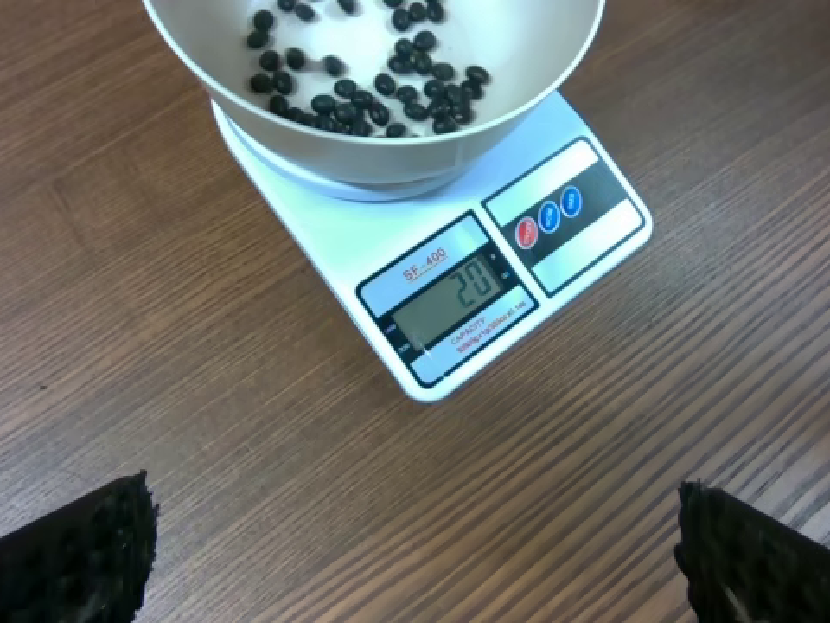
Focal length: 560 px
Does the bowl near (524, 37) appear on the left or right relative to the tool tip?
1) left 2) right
2) right
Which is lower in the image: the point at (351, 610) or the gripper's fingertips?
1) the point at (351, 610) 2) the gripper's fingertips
1) the point at (351, 610)
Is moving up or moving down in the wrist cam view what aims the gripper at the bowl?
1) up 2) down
1) up
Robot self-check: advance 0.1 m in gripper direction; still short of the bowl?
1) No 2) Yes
2) Yes
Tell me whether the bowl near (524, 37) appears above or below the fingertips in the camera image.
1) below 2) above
2) above
